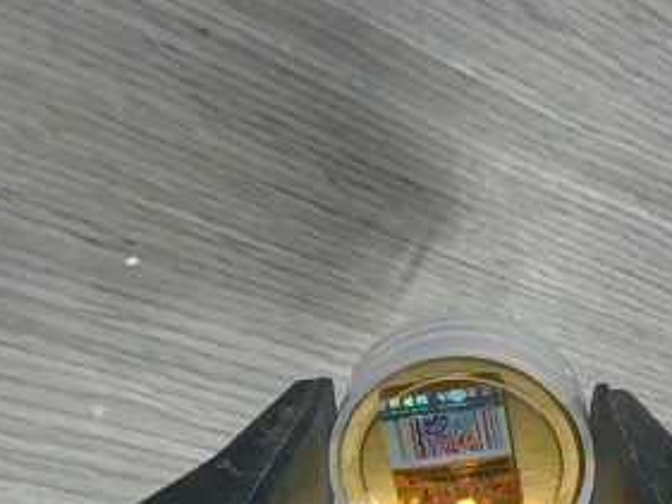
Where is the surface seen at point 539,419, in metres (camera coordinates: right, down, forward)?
(0.029, 0.024, 0.132)

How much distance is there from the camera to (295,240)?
17.0 cm

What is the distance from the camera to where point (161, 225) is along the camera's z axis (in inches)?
6.48

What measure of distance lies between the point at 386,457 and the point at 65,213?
6.7 cm

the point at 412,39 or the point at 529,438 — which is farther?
the point at 412,39

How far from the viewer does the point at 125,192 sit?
0.529 ft

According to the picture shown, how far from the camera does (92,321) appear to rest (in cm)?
16.9

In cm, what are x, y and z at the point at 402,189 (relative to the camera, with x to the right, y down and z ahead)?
(1.2, -1.1, 17.0)

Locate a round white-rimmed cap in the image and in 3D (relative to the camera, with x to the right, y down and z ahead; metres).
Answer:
(462, 469), at (0.019, 0.032, 0.134)

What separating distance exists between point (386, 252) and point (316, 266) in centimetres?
1.3

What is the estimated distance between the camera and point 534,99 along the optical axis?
168 mm

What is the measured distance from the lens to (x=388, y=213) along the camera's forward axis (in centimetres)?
17.1

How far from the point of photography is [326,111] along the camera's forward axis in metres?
0.162

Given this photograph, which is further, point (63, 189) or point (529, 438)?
point (63, 189)

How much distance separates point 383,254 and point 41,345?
62mm

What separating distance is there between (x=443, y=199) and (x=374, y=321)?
2.7 centimetres

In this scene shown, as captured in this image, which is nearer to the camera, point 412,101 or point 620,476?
point 620,476

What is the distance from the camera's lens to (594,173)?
176mm
